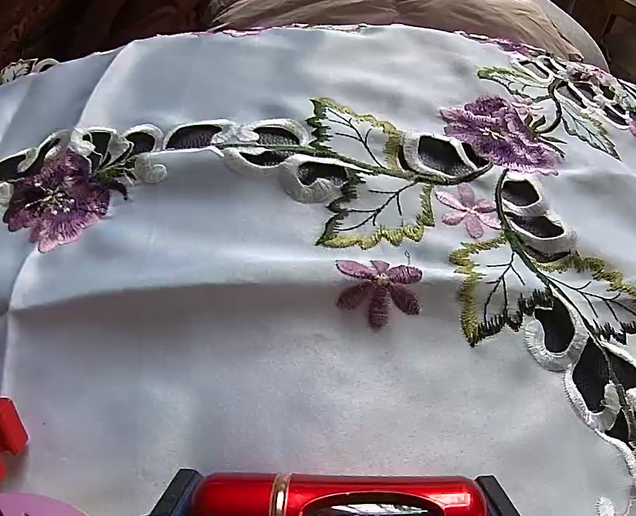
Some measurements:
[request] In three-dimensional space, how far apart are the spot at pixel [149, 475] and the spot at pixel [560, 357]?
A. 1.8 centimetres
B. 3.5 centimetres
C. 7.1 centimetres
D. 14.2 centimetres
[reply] D. 14.2 centimetres
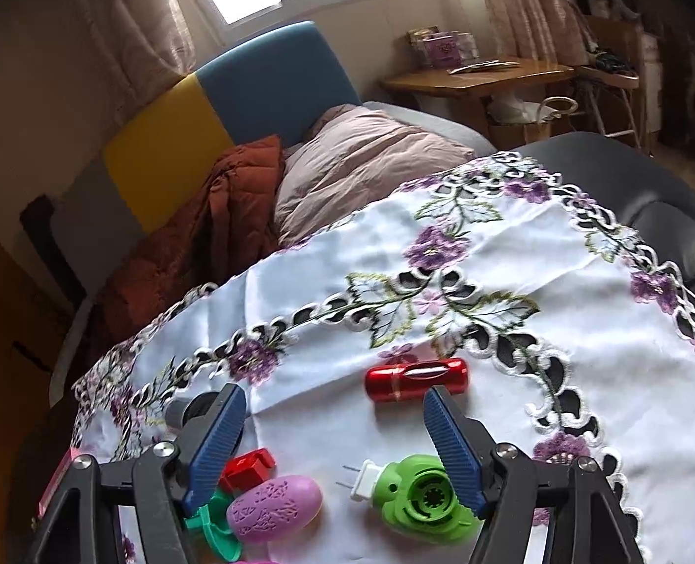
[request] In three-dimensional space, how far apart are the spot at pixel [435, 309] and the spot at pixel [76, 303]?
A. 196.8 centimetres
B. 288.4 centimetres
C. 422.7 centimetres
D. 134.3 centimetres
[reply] D. 134.3 centimetres
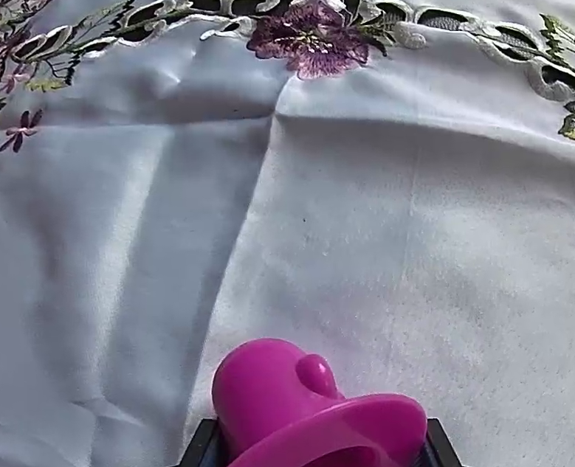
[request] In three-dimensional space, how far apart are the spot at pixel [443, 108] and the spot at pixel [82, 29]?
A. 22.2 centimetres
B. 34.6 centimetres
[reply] A. 22.2 centimetres
